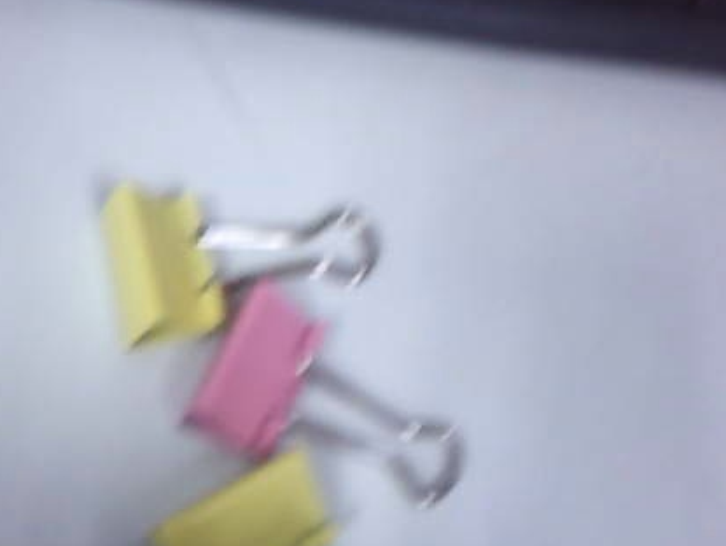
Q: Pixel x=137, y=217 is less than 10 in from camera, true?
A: yep
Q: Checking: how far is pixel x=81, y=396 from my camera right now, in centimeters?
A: about 12.1 cm
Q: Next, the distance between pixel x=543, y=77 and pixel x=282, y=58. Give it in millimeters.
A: about 57 mm
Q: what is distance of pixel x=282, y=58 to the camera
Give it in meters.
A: about 0.158 m
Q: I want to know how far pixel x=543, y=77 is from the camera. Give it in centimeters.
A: about 17.6 cm
